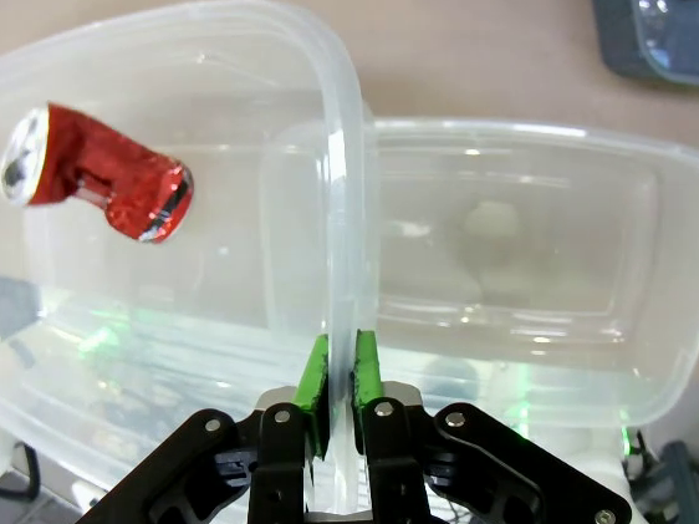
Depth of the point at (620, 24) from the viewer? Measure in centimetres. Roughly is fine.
23cm
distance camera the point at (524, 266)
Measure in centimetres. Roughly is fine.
37cm
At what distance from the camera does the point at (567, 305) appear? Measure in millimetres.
374mm
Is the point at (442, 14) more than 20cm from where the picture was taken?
yep
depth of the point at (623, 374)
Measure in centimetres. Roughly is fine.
37cm
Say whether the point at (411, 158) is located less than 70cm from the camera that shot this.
yep
